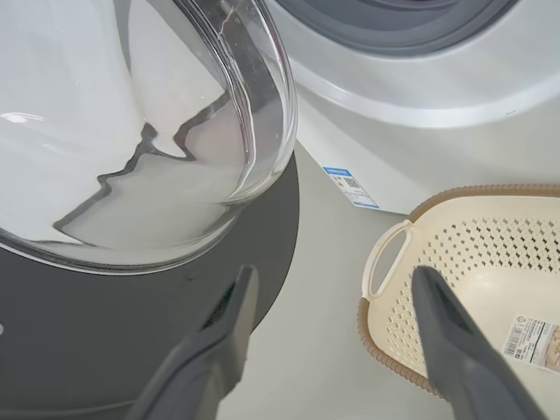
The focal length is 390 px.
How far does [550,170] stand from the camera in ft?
1.221

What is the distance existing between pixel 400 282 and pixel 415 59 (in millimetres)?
257

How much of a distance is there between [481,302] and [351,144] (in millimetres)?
288

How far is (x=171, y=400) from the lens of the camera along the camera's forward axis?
68mm

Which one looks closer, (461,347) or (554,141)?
(461,347)

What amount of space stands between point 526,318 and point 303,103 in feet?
1.343

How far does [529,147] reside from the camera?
36.5 cm

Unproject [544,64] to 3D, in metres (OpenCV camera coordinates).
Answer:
(0.217, -0.121, 0.310)

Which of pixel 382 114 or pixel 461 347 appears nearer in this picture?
pixel 461 347

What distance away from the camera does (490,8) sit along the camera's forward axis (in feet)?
1.004

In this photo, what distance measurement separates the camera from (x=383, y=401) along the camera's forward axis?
1.644 ft

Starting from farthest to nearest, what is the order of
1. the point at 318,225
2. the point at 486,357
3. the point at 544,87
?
the point at 318,225 → the point at 544,87 → the point at 486,357

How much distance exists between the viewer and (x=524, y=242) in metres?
0.452

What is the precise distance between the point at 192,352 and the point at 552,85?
1.180 ft

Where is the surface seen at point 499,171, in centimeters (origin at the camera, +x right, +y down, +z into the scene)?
(24.6, -4.4, 42.1)

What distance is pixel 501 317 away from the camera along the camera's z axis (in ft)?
1.539

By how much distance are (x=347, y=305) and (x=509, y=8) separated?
484 millimetres

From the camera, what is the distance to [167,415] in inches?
2.57

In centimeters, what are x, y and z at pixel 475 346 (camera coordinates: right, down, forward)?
(3.8, 2.6, 7.1)

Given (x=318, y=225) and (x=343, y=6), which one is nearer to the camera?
(x=343, y=6)

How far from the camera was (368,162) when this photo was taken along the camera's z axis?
23.14 inches

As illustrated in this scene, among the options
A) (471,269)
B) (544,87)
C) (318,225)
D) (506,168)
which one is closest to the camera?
(544,87)

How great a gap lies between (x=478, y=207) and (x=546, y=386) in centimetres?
21.7
